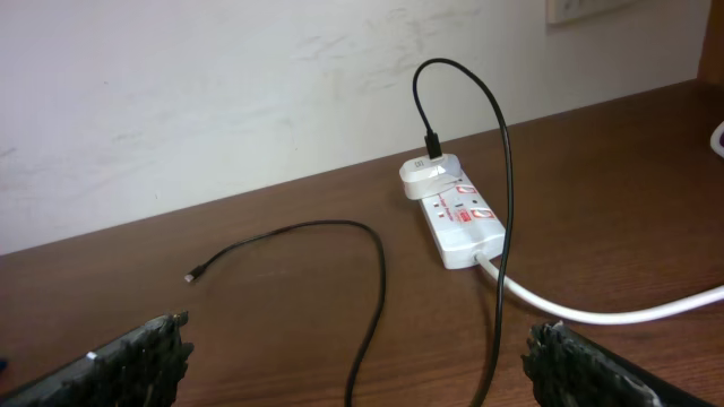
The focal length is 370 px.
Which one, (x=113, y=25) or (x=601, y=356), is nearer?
(x=601, y=356)

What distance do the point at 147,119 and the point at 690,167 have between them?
2.370 feet

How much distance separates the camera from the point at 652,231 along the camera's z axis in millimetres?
330

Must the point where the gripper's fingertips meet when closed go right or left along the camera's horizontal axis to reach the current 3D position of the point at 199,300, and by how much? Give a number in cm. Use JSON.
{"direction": "left", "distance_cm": 17.9}

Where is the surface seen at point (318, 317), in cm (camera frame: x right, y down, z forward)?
(-3.8, 10.7, 34.3)

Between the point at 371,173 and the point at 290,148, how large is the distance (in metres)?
0.144

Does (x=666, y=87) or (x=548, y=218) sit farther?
(x=666, y=87)

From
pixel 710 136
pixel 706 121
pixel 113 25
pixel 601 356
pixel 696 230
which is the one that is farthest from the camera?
pixel 113 25

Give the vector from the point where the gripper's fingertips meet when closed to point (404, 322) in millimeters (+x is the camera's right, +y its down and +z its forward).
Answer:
(39, 68, 218)

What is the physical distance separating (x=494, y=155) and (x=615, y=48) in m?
0.264

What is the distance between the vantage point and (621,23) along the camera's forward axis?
0.544 meters

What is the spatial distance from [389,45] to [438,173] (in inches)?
9.47

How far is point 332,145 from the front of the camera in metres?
0.613

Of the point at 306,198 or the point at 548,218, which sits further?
the point at 306,198

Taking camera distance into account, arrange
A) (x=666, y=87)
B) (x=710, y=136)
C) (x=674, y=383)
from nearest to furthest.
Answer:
(x=674, y=383), (x=710, y=136), (x=666, y=87)

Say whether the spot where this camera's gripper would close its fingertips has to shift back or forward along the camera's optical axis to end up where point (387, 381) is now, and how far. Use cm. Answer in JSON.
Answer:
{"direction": "forward", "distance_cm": 17.5}

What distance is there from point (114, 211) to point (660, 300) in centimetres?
76.3

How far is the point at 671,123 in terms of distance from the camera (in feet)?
1.595

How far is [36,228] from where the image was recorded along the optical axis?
2.158ft

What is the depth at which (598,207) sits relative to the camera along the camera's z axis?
37.8 centimetres

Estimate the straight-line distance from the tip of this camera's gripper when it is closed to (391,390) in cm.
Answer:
19.7

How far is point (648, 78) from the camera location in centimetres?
58.6

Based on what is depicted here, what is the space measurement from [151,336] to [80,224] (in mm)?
737

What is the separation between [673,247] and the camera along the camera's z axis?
309 millimetres

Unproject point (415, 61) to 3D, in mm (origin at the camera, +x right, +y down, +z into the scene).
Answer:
(86, -214, 556)

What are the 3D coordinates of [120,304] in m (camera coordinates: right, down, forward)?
(-0.290, 0.124, 0.443)

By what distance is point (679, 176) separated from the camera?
0.387 meters
